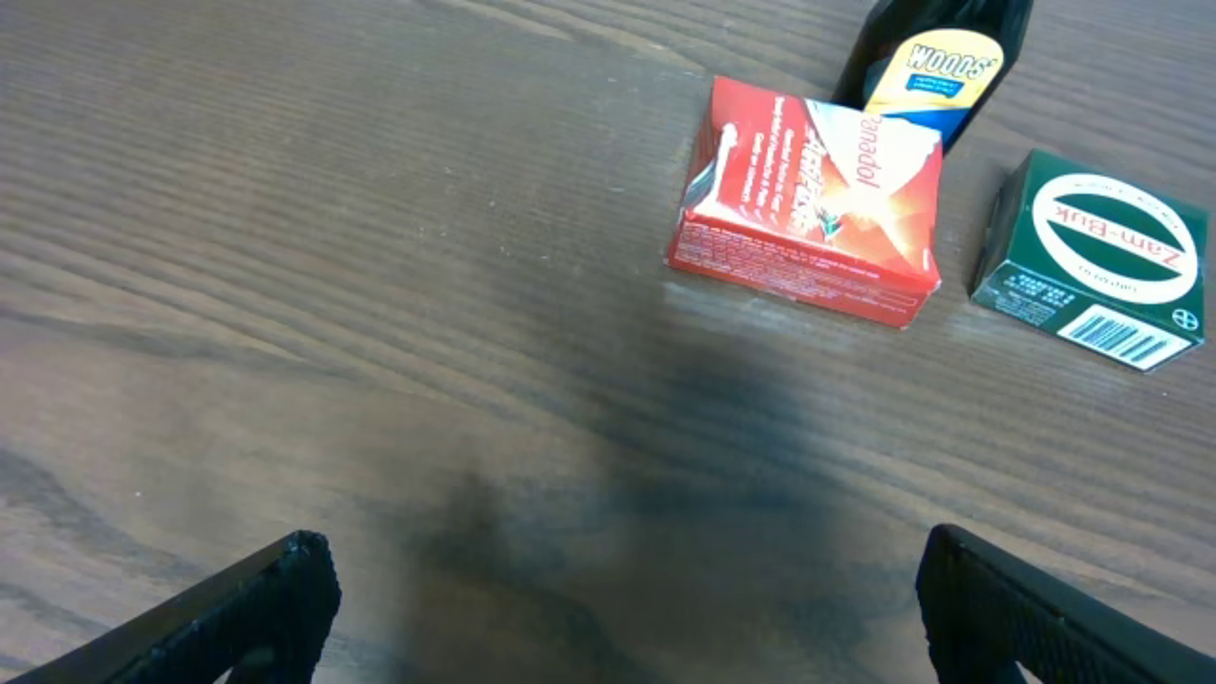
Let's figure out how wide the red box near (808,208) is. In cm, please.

8.2 centimeters

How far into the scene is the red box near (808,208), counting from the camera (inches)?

7.9 inches

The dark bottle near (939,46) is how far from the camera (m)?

0.201 meters

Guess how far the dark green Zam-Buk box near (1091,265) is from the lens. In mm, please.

206 millimeters

